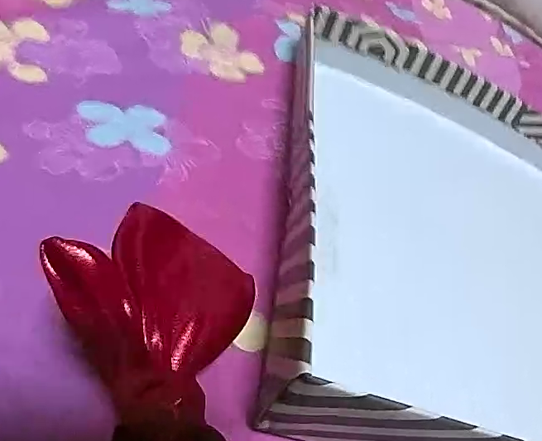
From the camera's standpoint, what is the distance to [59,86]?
21.1cm

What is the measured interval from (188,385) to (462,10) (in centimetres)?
57.4

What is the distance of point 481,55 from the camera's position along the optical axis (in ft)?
1.35

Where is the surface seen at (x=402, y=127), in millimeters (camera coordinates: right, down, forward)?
(75, -54, 278)

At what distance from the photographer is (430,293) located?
199mm

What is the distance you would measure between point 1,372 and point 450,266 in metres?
0.18

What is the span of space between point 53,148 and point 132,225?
7.1cm

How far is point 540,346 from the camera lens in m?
0.21

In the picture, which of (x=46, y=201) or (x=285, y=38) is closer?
(x=46, y=201)

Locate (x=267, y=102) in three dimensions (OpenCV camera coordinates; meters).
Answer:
(0.000, -0.059, 0.253)

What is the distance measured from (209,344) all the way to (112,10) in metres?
0.23

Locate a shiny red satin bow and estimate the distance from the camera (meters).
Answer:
(158, 300), 0.127 meters

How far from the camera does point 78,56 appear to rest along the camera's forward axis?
0.743 feet

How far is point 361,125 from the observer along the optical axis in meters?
0.26

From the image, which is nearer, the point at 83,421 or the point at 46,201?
the point at 83,421

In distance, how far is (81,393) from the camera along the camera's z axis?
127mm

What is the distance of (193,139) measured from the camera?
21.4cm

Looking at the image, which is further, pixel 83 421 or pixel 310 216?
pixel 310 216
